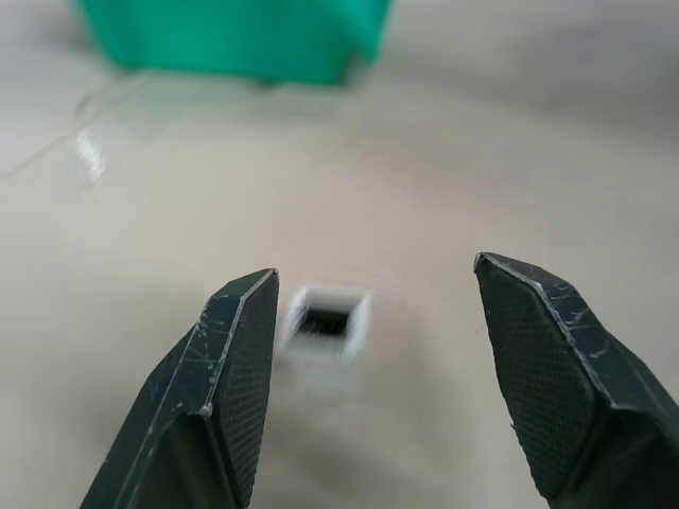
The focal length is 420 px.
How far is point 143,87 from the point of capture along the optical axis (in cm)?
22.9

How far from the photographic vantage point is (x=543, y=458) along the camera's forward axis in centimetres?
7.0

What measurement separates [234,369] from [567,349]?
0.169ft

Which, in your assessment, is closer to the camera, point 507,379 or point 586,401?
point 586,401

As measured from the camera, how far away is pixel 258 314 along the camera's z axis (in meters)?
0.080

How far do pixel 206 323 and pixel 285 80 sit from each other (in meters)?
0.194

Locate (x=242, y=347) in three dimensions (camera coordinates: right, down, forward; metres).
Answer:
(-0.016, 0.015, 0.070)

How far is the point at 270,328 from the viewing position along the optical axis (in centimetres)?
8.8

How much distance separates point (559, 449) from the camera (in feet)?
0.213

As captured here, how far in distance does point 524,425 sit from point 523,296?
24mm

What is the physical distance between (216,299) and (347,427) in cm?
4.5

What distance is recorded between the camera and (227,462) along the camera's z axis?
63 mm

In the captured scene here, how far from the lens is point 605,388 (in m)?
0.057

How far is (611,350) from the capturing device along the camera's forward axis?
6.1cm

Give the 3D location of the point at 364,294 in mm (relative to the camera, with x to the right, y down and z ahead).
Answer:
(7, 11, 121)

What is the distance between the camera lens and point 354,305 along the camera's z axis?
0.379ft

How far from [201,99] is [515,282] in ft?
0.643

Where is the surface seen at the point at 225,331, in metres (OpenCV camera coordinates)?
(-0.019, 0.012, 0.068)

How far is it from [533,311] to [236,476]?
5.6cm

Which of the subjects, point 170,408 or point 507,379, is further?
point 507,379
